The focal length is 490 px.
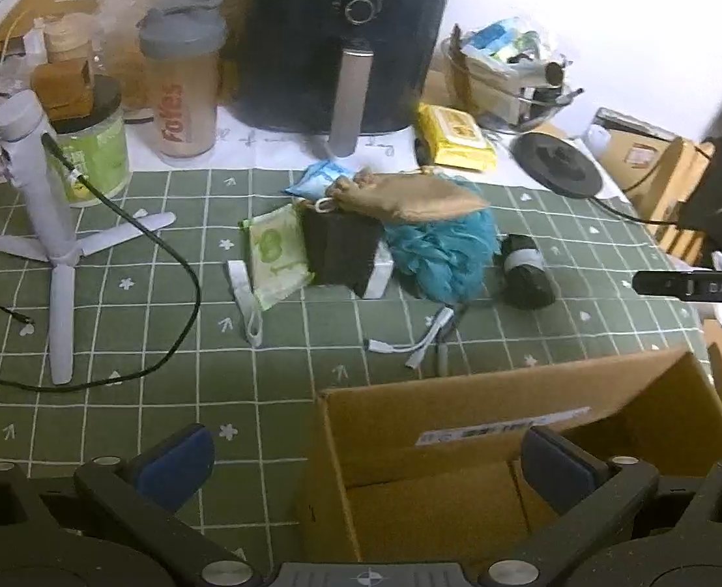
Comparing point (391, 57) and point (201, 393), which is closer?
point (201, 393)

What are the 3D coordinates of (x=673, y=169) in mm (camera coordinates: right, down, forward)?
(484, -200, 623)

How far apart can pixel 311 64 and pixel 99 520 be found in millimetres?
536

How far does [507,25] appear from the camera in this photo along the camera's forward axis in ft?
1.952

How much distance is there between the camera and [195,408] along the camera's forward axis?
363 mm

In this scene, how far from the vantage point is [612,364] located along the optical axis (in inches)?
10.30

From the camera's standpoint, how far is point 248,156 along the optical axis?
22.15 inches

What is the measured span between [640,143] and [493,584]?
4.232 ft

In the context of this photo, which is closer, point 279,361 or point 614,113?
point 279,361

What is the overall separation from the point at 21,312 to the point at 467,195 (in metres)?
0.416

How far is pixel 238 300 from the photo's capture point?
428mm

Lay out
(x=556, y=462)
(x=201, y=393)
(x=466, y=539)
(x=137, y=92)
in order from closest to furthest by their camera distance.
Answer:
(x=556, y=462) < (x=466, y=539) < (x=201, y=393) < (x=137, y=92)

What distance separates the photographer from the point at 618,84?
95.7cm

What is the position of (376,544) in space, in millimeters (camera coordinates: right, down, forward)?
(11, 182, 318)

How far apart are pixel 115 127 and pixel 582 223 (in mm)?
594

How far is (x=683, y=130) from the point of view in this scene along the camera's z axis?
1.067 m

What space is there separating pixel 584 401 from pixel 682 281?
0.113 meters

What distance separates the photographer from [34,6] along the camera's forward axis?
0.619 meters

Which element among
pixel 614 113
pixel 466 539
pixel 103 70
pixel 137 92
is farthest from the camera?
pixel 614 113

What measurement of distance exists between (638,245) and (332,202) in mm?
477

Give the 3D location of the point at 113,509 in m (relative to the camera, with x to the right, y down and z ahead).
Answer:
(-0.044, 0.038, 0.072)

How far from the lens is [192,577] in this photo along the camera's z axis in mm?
57

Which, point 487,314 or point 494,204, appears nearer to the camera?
point 487,314
